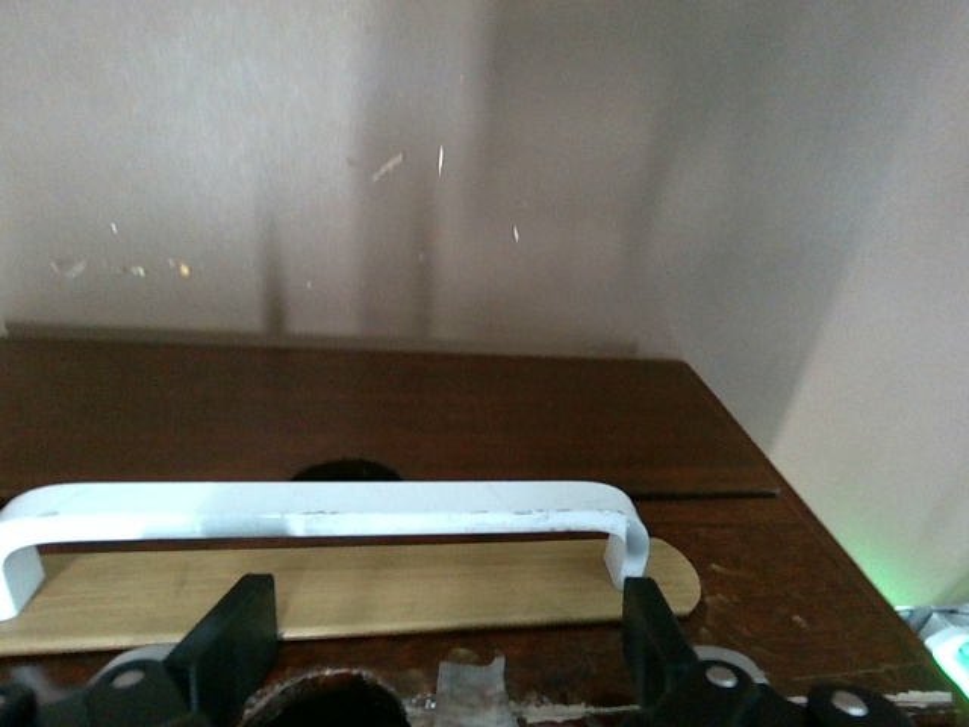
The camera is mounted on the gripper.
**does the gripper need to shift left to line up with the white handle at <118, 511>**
Yes

